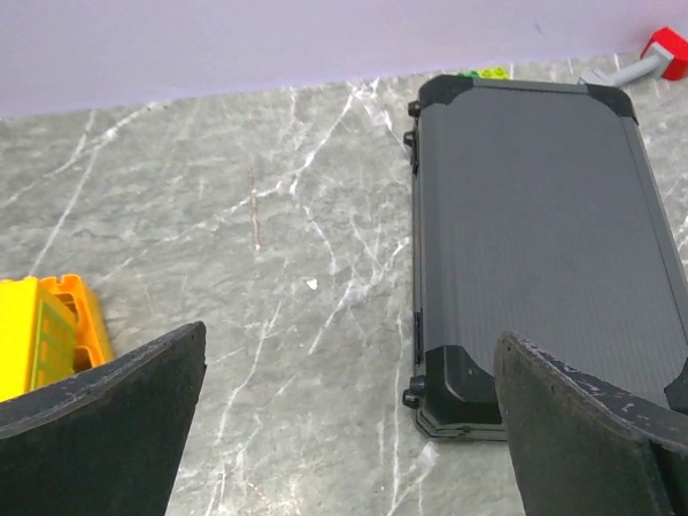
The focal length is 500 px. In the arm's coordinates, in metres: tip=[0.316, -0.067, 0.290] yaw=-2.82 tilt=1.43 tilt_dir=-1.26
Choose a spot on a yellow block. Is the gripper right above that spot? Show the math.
Yellow block: at (38, 339)
Spot straight below the gripper: (339, 484)
Error right in the image ≈ -0.211 m
Error up in the image ≈ 0.076 m
Image right, in the arm's axes = (cos(yaw), sin(yaw)) = (cos(-2.82), sin(-2.82)) = (-0.949, -0.316)
Image up, in the arm's axes = (-sin(yaw), cos(yaw)) = (0.316, -0.949)
Move = error right * image right + error up * image up = -0.211 * (-0.949, -0.316) + 0.076 * (0.316, -0.949) = (0.224, -0.005) m
Goal = tip + move = (0.316, -0.067) + (0.224, -0.005) = (0.540, -0.072) m
Length of the move = sqrt(0.224^2 + (-0.005)^2) = 0.224 m
Lined up (within 0.02 m)? 0.224 >= 0.02, so no
